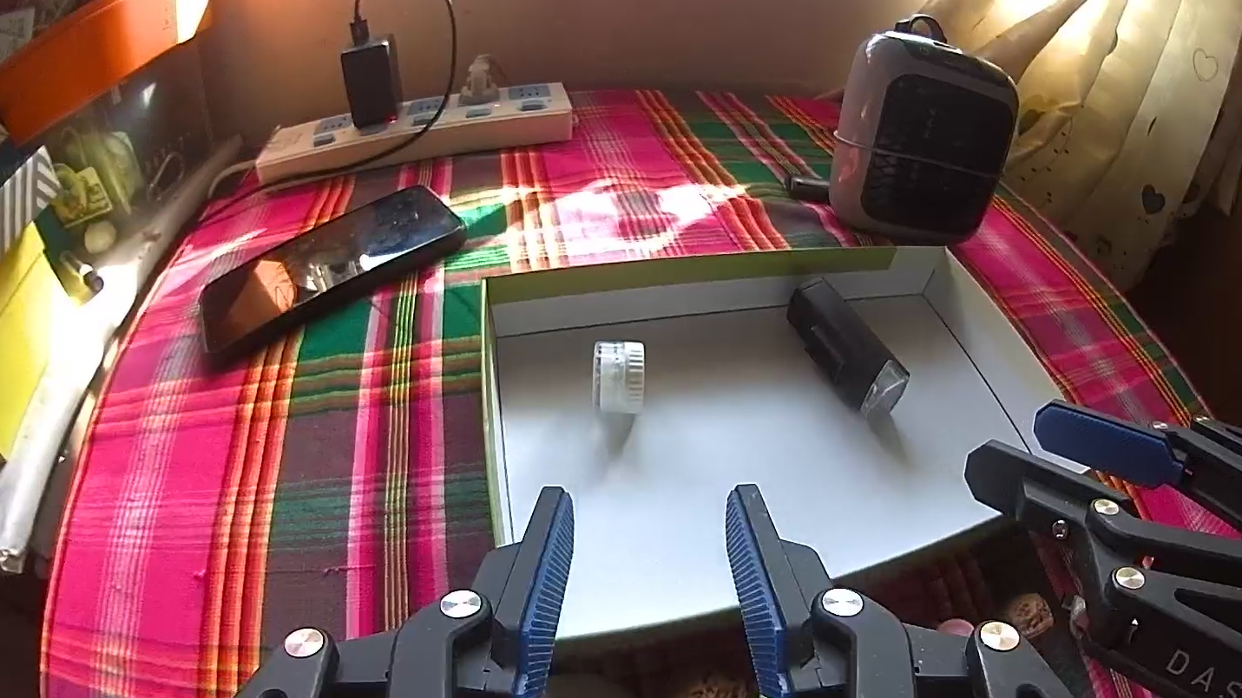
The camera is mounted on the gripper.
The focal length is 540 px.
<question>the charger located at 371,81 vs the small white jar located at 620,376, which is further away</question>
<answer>Probably the charger.</answer>
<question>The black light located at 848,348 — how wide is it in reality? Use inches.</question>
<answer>I'd put it at 1.1 in.</answer>
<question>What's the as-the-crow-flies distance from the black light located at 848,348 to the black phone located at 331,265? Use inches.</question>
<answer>It comes to 10.2 in.</answer>
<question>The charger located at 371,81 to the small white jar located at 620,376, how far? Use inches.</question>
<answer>Estimated: 12.3 in.</answer>
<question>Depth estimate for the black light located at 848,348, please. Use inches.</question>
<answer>Roughly 8.4 in from the viewpoint.</answer>
